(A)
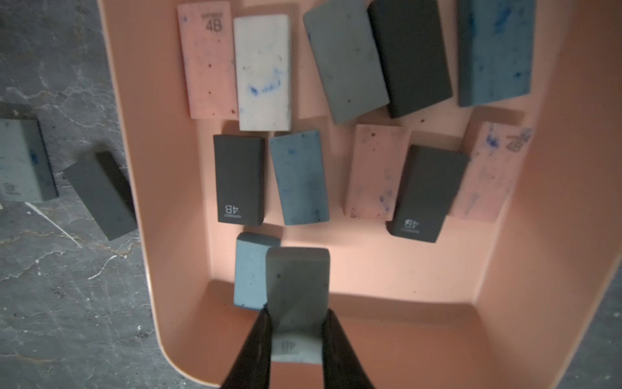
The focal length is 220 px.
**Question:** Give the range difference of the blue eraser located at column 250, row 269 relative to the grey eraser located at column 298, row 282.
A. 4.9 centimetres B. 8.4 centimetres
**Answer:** A. 4.9 centimetres

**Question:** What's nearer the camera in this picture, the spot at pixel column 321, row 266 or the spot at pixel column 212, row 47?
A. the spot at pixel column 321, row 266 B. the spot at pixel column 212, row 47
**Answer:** A. the spot at pixel column 321, row 266

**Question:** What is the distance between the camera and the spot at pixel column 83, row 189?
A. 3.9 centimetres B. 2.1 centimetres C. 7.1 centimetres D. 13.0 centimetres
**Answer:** D. 13.0 centimetres

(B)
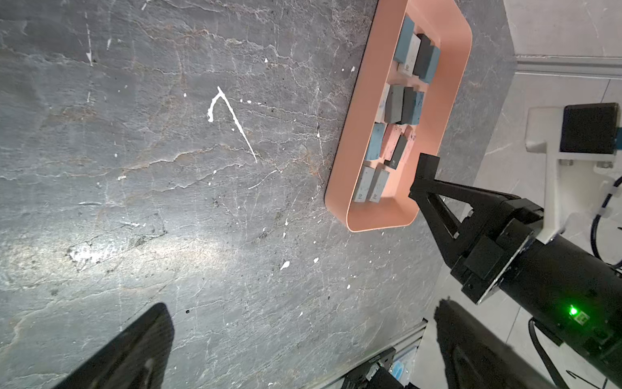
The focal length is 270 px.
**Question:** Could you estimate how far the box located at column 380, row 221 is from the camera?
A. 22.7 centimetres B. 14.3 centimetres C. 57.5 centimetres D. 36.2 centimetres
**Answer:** D. 36.2 centimetres

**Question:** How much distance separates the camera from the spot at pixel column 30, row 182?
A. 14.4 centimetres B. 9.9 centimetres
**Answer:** A. 14.4 centimetres

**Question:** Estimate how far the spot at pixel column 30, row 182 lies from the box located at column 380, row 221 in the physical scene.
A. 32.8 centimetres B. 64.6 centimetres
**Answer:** A. 32.8 centimetres

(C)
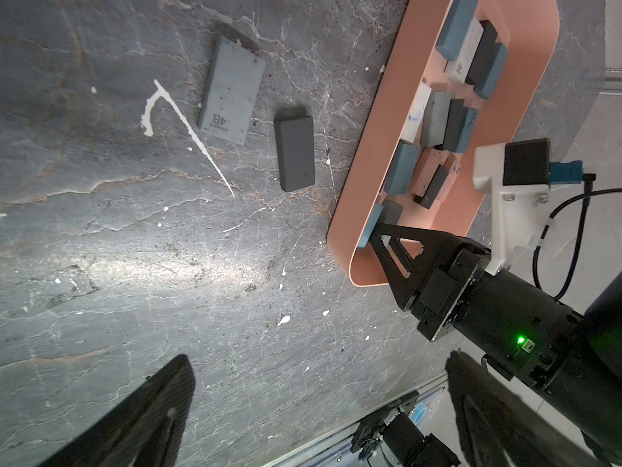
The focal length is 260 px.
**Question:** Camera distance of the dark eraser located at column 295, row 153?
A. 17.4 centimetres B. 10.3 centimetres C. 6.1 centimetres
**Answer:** A. 17.4 centimetres

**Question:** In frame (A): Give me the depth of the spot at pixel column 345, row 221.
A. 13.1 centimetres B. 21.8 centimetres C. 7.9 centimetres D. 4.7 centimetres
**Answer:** A. 13.1 centimetres

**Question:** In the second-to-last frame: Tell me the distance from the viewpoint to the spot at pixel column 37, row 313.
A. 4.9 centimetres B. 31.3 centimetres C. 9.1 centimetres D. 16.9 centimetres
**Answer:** D. 16.9 centimetres

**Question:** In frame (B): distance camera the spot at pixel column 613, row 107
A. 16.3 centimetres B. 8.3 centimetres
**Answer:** A. 16.3 centimetres

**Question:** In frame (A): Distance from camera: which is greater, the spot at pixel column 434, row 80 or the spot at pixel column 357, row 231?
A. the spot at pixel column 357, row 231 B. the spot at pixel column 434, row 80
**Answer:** A. the spot at pixel column 357, row 231

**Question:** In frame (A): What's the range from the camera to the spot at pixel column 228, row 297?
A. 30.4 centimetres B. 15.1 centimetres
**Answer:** B. 15.1 centimetres

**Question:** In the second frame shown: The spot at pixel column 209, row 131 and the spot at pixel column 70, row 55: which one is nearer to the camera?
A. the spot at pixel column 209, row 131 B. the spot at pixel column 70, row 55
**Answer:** B. the spot at pixel column 70, row 55

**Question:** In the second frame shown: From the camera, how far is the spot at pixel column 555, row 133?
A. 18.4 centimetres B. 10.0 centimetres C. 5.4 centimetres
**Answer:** A. 18.4 centimetres

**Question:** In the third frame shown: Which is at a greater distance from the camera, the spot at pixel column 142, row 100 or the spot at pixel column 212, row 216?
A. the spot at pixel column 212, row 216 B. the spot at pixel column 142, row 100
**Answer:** A. the spot at pixel column 212, row 216

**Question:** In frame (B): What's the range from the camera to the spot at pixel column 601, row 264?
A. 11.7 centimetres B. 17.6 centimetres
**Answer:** B. 17.6 centimetres

